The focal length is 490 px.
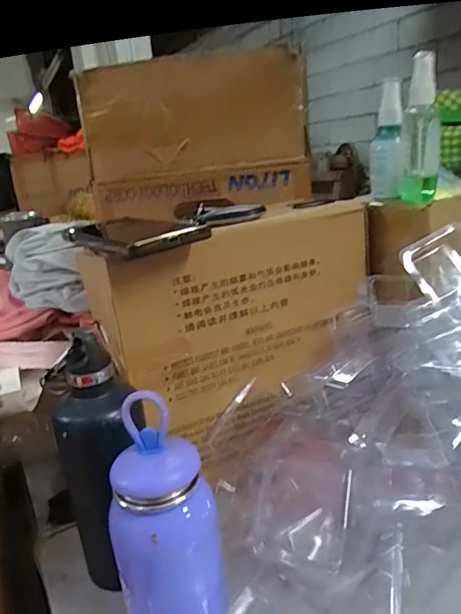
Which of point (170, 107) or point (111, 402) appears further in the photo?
point (170, 107)

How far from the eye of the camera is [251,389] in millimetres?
505

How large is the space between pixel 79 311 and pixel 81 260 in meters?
0.059

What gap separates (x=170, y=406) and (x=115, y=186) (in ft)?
1.277

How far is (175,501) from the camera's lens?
1.031 ft

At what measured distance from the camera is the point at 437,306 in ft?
1.400

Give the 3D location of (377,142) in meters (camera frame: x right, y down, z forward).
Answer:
(0.158, -0.177, 0.525)

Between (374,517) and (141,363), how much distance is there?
234mm

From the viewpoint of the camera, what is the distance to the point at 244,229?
0.460 metres

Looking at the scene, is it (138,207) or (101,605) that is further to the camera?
(138,207)

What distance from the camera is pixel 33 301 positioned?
1.853ft

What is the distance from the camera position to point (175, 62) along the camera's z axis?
0.747m

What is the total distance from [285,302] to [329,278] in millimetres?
57

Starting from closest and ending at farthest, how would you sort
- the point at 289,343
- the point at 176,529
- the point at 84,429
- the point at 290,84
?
the point at 176,529 → the point at 84,429 → the point at 289,343 → the point at 290,84

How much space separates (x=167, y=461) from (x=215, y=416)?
0.564 ft

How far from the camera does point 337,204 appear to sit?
519 millimetres

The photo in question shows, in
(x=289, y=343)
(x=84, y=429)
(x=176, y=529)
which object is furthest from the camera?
(x=289, y=343)

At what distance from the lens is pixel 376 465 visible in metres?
0.393

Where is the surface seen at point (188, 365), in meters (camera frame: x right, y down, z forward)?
(-0.041, 0.057, 0.470)

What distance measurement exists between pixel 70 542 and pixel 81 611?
0.083 metres

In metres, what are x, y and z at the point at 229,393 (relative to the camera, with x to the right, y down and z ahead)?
(-0.001, 0.088, 0.498)

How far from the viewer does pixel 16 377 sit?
39.0cm

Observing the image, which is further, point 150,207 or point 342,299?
point 150,207
